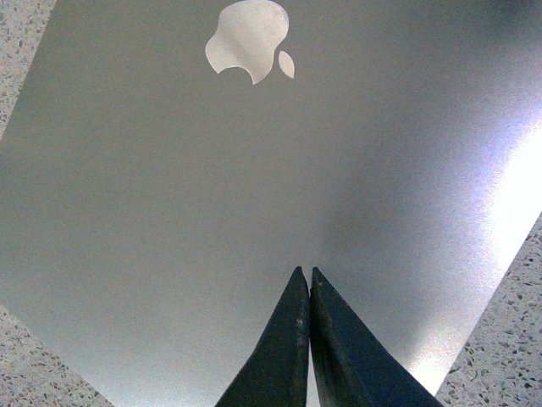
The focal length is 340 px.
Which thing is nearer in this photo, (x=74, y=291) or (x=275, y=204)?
(x=275, y=204)

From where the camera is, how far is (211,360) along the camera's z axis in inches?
4.92

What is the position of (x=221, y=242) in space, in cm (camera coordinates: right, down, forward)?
(-1.8, 1.2, 12.2)

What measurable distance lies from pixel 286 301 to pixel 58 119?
0.15 meters

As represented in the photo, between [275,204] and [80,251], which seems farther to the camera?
[80,251]

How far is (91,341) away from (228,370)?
0.247 feet

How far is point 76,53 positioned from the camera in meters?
0.16

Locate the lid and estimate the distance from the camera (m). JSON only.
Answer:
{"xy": [169, 186], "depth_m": 0.132}

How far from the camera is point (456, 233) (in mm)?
99

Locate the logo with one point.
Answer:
(251, 39)

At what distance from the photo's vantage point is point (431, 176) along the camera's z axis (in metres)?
0.10

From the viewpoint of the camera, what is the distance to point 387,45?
10.5 centimetres

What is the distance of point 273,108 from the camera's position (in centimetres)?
11.7

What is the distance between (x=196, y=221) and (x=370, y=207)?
63mm

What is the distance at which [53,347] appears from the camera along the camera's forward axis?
0.545 ft

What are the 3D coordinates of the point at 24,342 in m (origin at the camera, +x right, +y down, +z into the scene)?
(-0.127, 0.069, 0.173)

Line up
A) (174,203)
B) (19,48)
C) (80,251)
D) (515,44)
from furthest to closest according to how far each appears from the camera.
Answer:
(19,48) > (80,251) > (174,203) > (515,44)

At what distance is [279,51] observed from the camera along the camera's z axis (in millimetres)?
119

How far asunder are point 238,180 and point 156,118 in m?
0.05
